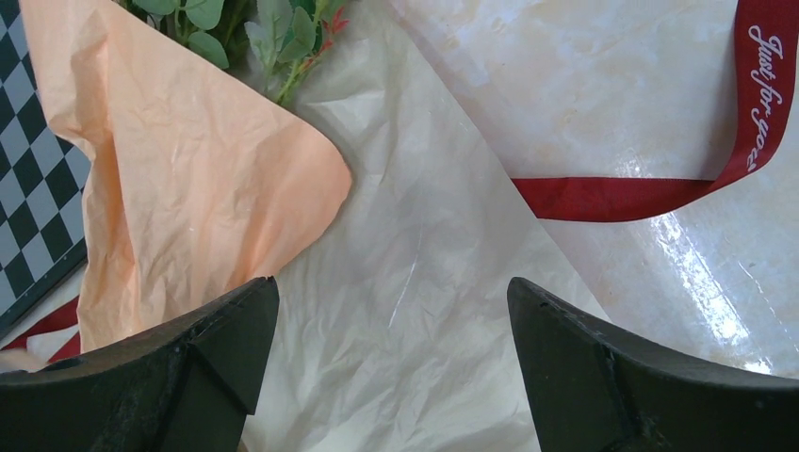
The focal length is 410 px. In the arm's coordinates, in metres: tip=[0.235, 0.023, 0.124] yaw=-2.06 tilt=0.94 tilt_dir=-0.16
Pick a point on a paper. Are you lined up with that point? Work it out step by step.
Paper: pixel (218, 187)
Where the gripper would land, going straight down: (463, 262)
Gap right in the image ≈ -0.159 m
Gap up in the image ≈ 0.047 m
Image right, in the arm's axes = (cos(yaw), sin(yaw)) = (cos(-2.06), sin(-2.06)) = (-0.470, -0.883)
Image up, in the arm's axes = (-sin(yaw), cos(yaw)) = (0.883, -0.470)
Move = gap right × image right + gap up × image up = -0.159 × (-0.470, -0.883) + 0.047 × (0.883, -0.470) = (0.116, 0.118) m
Target = tip + move = (0.235, 0.023) + (0.116, 0.118) = (0.351, 0.141) m
Length of the move = √(0.116² + 0.118²) = 0.165 m
Lined up (within 0.02 m)? 0.165 ≥ 0.02, so no
